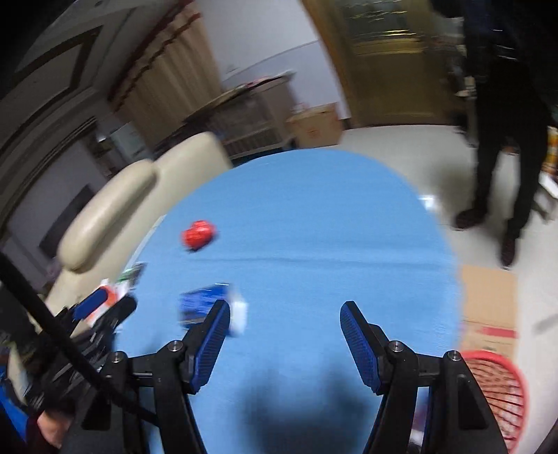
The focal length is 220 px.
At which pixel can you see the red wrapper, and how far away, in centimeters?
(199, 234), 44.3 centimeters

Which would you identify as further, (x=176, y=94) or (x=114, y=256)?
(x=176, y=94)

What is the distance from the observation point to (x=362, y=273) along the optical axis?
26.6cm

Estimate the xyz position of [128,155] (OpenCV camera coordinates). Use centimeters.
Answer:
(-286.4, -169.1, 299.1)

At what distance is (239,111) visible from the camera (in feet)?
5.75

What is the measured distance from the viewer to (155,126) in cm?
284.3

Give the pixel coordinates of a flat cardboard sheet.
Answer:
(488,307)

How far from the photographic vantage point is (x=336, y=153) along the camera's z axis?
0.52 meters

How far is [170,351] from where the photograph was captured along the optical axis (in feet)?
0.23

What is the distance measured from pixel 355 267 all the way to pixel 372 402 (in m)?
0.17

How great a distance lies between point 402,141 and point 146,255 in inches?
81.45

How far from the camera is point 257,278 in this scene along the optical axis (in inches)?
13.29

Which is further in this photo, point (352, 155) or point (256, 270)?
point (352, 155)

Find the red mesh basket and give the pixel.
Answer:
(498, 390)

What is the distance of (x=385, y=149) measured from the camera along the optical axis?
156.2 centimetres

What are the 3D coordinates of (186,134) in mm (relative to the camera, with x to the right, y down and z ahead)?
(-1158, -1353, 2169)

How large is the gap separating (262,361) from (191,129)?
2.58 m

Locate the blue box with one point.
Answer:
(206,307)

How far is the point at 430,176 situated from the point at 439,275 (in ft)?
4.39

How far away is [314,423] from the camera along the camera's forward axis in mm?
164

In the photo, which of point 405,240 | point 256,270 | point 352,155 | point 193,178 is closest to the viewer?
point 405,240
